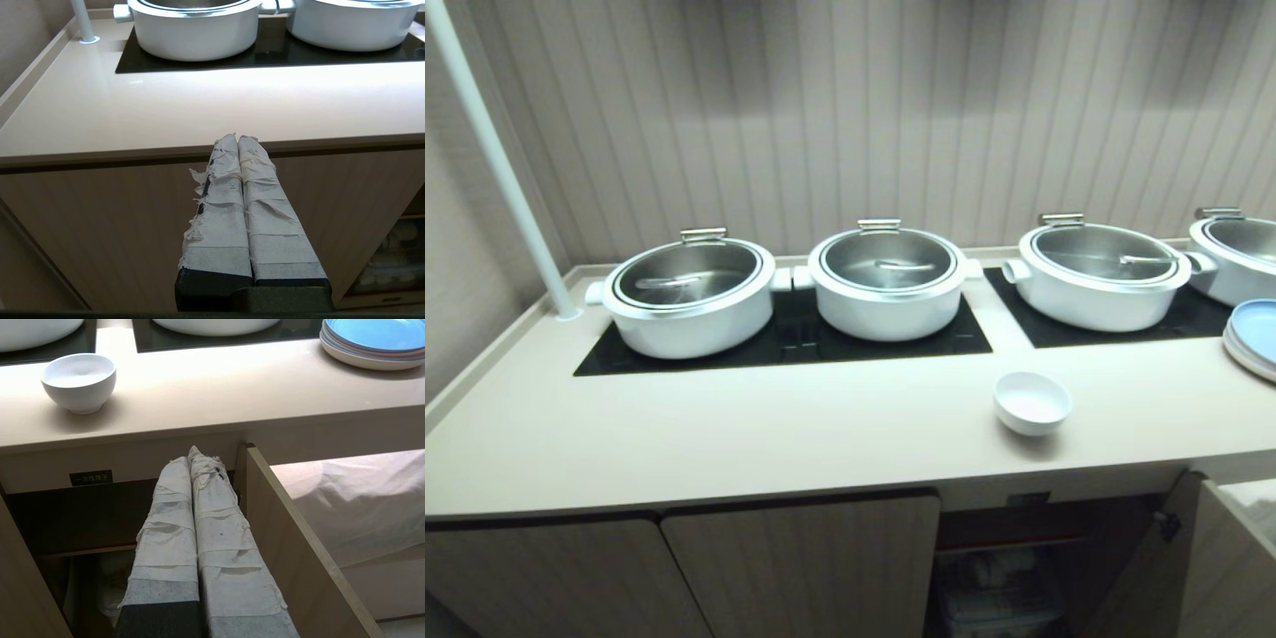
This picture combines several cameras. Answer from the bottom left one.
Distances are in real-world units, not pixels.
What is the Euclidean distance between pixel (x=103, y=624) and pixel (x=405, y=398)? approx. 1021 mm
What is the Euclidean distance between pixel (x=423, y=446) and pixel (x=346, y=621)? approx. 417 mm
What is the Euclidean distance between pixel (x=4, y=626) and pixel (x=325, y=377)? approx. 920 mm
Pick the farther one: pixel (x=405, y=398) or pixel (x=103, y=624). pixel (x=103, y=624)
Given 2000 mm, is pixel (x=4, y=626) nearer the camera than that? (Y/N) Y
If I'm looking through this camera, how far away is pixel (x=312, y=378)? approx. 656 mm
Give the depth of pixel (x=346, y=621) relative to the camera. approx. 382 mm
Pixel (x=423, y=446) — depth? approx. 667 mm
